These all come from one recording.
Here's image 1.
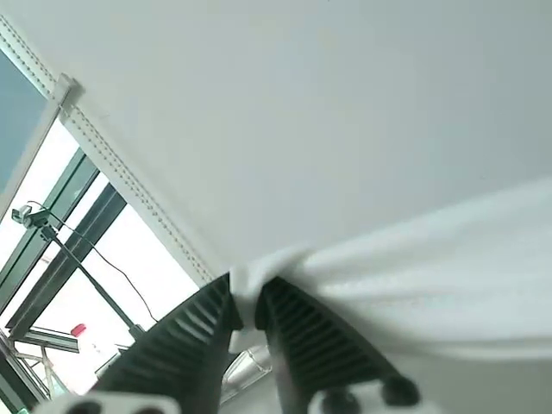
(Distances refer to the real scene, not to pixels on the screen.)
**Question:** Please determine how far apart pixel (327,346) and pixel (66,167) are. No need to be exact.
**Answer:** Around 939 millimeters

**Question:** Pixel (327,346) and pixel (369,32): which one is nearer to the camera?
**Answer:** Pixel (327,346)

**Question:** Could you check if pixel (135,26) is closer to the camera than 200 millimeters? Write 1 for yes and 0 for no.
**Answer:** 0

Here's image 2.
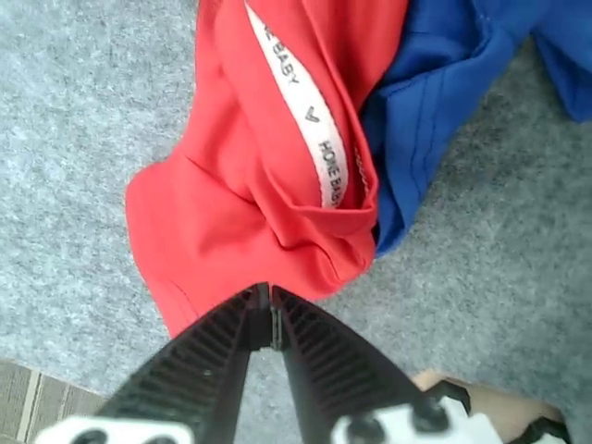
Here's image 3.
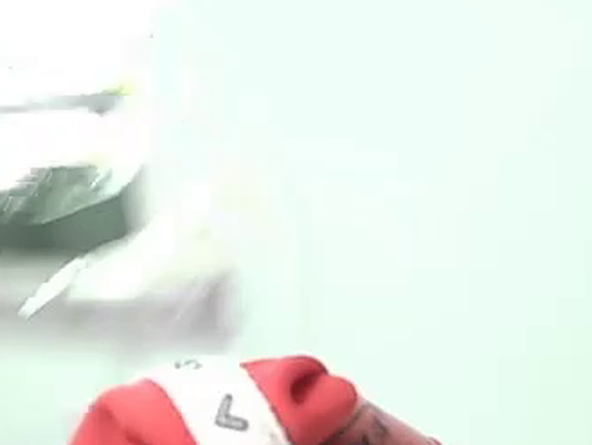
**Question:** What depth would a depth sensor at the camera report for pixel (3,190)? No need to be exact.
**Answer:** Around 679 millimeters

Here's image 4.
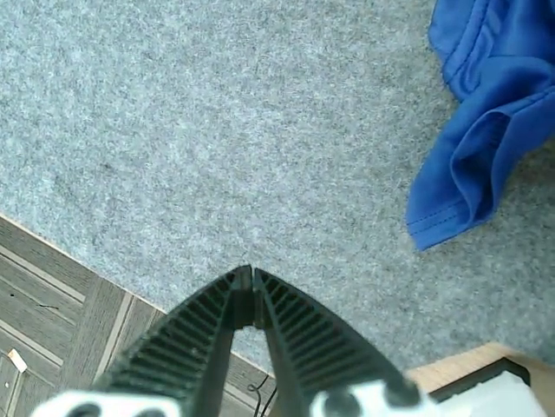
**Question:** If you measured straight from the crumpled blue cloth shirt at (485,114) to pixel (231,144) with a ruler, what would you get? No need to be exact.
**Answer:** Around 143 millimeters

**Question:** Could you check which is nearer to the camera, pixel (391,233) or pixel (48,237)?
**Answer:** Pixel (391,233)

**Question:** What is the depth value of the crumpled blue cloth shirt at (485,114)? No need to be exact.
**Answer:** Around 175 millimeters

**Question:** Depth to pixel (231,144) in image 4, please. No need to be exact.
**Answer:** Around 251 millimeters

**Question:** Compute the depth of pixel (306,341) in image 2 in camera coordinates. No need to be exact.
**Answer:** Around 103 millimeters

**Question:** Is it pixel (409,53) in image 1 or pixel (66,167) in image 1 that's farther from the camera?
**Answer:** Pixel (66,167) in image 1

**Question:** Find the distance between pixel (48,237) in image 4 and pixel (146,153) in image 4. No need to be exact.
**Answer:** Around 108 millimeters

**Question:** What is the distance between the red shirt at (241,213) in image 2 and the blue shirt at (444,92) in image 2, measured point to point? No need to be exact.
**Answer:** Around 82 millimeters

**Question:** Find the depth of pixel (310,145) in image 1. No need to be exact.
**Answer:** Around 462 millimeters

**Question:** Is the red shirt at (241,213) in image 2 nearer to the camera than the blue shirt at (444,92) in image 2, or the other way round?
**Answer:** The blue shirt

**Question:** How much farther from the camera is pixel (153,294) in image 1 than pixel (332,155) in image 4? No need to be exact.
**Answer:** 771 millimeters

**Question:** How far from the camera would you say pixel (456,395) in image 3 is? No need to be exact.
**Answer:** Around 548 millimeters

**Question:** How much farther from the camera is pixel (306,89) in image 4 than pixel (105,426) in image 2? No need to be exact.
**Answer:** 160 millimeters

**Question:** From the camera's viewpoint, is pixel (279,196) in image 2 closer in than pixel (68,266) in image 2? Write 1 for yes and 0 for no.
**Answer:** 1

